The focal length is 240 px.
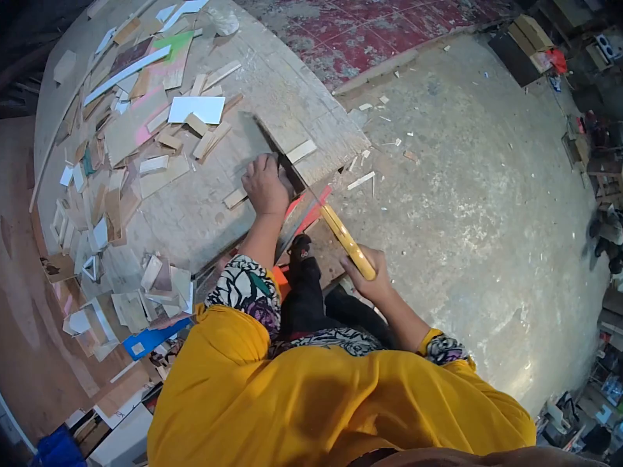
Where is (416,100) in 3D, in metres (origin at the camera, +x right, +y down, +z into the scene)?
(0.586, -0.765, 1.116)

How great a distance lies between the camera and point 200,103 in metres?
0.44

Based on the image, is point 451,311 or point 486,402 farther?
point 451,311

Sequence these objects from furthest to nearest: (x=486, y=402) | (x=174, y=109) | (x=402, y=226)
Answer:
1. (x=402, y=226)
2. (x=174, y=109)
3. (x=486, y=402)

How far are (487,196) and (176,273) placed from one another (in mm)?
1542

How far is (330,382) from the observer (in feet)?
0.74

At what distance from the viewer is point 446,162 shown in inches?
44.70

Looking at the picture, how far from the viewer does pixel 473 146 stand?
3.697ft

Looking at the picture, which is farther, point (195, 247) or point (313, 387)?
point (195, 247)

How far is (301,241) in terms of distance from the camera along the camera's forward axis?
1.20 metres

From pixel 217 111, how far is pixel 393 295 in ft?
1.70

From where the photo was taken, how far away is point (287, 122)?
47.0 centimetres

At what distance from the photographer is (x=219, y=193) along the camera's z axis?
0.48m

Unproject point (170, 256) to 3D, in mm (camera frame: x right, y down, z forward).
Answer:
(-333, 52, 493)

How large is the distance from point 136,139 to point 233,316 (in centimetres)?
52.3

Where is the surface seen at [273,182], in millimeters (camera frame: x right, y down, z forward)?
(-70, -95, 432)

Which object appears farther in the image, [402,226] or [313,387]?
[402,226]

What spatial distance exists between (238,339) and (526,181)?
1.85 metres

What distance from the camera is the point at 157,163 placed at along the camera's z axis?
1.564ft

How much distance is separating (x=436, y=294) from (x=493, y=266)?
1.518 ft

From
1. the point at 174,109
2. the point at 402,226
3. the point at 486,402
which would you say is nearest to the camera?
the point at 486,402

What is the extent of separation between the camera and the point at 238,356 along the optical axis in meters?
0.23

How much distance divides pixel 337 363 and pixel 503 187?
1.55 metres
